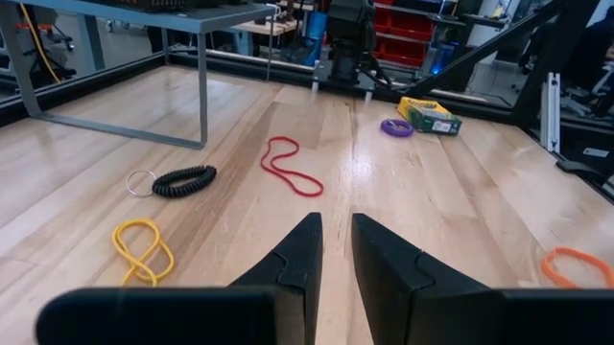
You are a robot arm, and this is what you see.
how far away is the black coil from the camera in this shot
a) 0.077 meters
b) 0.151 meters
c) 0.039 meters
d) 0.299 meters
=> d)
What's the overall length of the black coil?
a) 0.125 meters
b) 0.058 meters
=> b)
